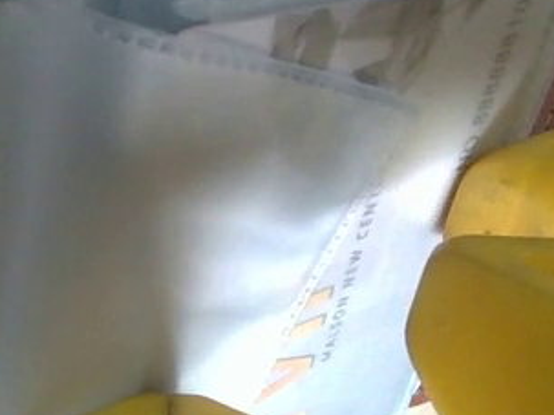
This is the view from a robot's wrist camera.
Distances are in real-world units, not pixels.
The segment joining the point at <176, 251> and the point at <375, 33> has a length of 3.4 centimeters.
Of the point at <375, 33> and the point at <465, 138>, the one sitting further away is the point at <465, 138>.
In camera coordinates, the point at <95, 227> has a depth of 7.5 centimeters.
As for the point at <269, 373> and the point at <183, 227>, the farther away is the point at <269, 373>.
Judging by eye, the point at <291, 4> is 7.4 centimeters from the camera.
